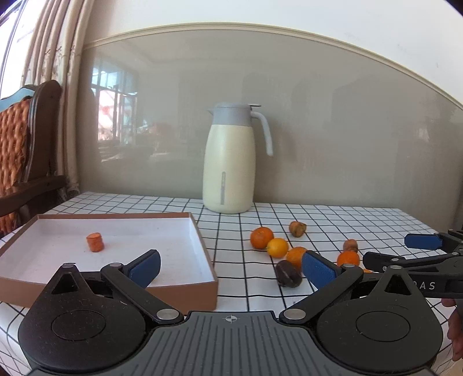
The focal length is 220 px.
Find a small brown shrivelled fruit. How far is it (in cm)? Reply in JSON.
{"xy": [288, 276], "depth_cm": 26.1}
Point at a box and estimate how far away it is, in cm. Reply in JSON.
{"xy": [50, 240], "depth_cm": 30.2}
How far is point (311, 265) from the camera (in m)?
0.12
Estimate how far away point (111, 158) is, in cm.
63.6
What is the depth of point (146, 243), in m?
0.36
